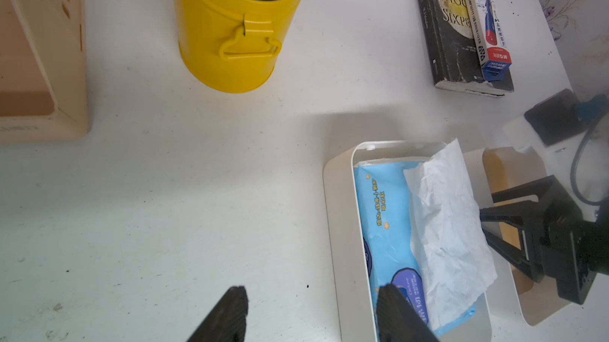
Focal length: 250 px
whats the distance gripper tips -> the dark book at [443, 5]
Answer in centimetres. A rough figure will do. I estimate 43 centimetres.
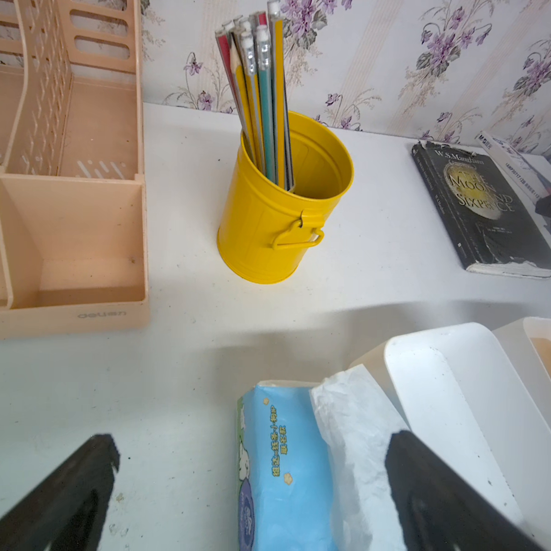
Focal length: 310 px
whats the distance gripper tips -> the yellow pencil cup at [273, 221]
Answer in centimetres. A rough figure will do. I estimate 17 centimetres.
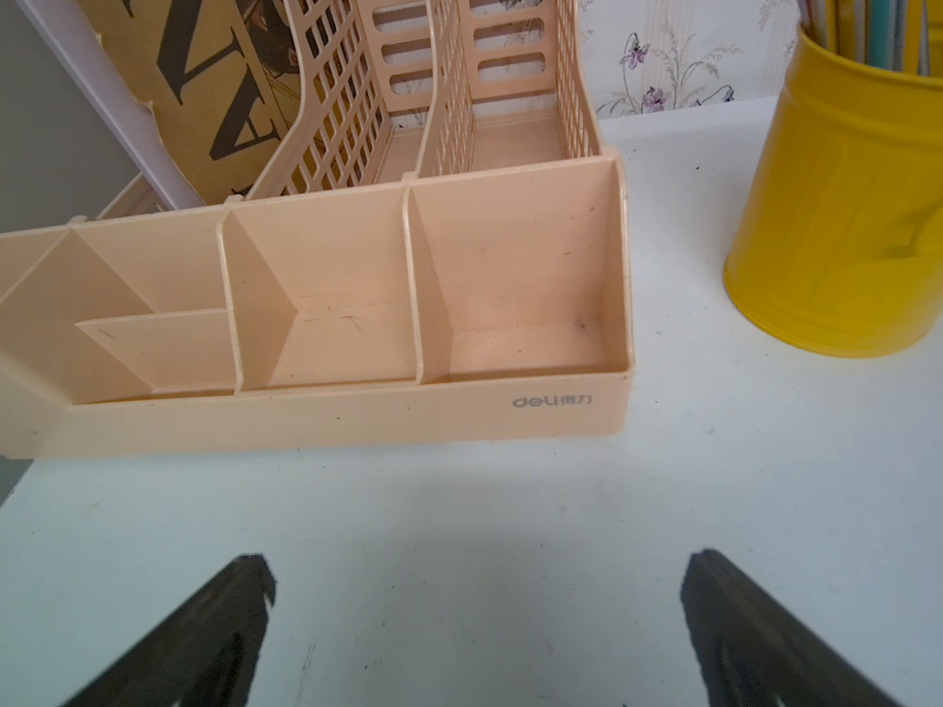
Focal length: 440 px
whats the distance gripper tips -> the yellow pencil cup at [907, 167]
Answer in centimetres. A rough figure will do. I estimate 18 centimetres.
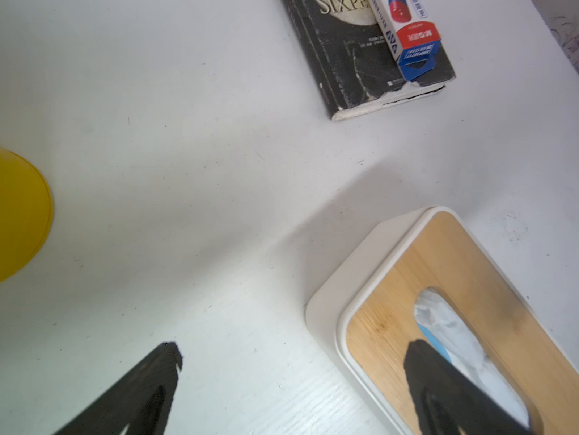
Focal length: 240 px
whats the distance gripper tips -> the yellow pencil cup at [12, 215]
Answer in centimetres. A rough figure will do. I estimate 17 centimetres.
